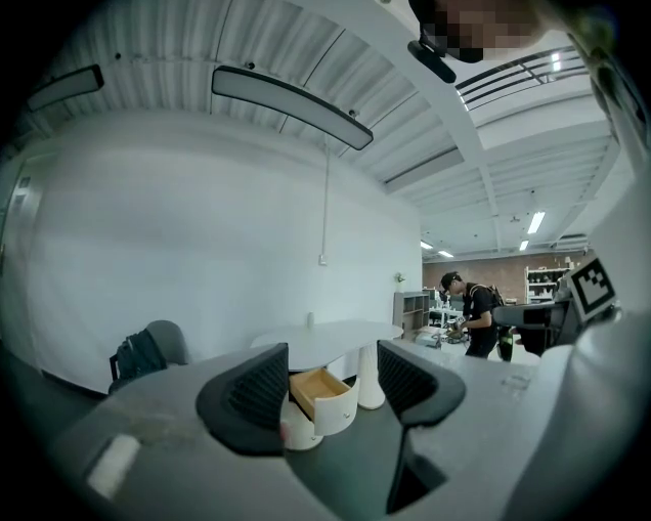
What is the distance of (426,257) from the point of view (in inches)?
219.37

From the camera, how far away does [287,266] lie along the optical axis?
121.1cm

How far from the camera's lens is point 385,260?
1853 mm

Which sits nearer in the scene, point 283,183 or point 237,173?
point 237,173

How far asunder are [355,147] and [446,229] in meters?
3.790

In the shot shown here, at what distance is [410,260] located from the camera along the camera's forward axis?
2.199m

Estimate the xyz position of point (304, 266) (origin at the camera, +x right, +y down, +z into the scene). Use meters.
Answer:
(-0.177, 0.052, 1.287)

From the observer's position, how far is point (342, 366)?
1390 millimetres

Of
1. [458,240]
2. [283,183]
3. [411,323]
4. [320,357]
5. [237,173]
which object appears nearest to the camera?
[320,357]

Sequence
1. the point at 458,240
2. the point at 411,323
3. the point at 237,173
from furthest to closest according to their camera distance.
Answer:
the point at 458,240
the point at 411,323
the point at 237,173

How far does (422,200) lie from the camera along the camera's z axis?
232.2 cm

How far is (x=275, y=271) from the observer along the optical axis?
3.803ft

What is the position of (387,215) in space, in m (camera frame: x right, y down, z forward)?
(0.845, -0.619, 1.973)

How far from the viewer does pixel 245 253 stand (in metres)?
1.053

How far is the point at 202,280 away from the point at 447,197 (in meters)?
3.331

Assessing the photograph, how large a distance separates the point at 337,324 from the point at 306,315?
0.941 ft

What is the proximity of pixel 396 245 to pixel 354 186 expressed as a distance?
0.978 metres

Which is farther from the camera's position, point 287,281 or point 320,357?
point 287,281

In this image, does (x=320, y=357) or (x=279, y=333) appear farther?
(x=279, y=333)

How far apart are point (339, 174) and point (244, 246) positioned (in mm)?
1269

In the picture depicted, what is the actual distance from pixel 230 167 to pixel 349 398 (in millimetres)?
1674

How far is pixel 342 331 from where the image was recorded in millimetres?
1147

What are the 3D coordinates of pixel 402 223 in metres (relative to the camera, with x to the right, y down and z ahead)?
(1.180, -0.567, 2.173)
